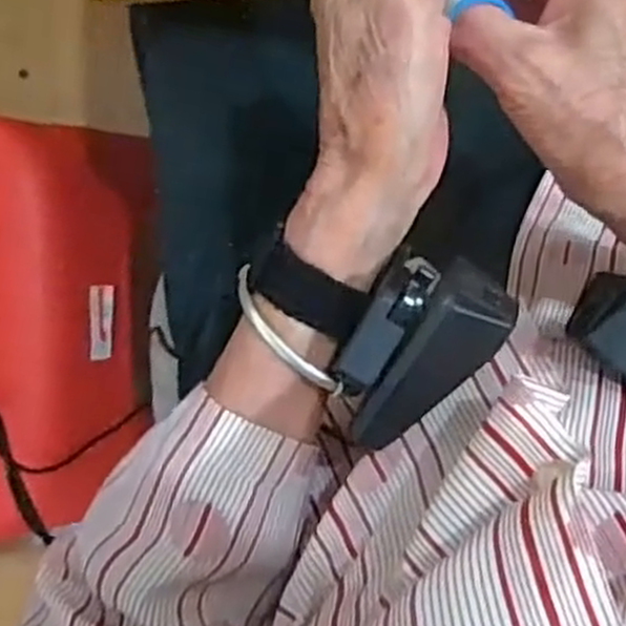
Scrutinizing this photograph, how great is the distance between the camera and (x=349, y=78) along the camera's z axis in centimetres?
25.7

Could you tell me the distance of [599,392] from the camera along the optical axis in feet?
0.94

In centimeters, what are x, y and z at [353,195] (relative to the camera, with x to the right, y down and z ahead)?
(1.4, -3.8, 26.6)

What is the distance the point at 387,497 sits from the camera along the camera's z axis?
0.30 meters

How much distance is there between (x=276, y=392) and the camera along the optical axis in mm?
291

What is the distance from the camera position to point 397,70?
24.9 centimetres

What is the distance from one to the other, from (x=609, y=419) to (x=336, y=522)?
0.335ft

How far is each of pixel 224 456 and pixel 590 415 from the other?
4.98 inches

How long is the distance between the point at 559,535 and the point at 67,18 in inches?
38.25

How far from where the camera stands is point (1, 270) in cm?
70.0

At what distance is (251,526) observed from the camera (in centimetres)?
29.9

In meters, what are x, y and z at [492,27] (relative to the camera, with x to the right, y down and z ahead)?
(0.060, -0.095, 0.265)

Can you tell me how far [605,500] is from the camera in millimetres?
234

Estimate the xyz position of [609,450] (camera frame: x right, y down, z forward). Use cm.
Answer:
(10.3, 4.7, 28.0)

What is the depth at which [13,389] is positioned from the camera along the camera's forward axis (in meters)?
0.70
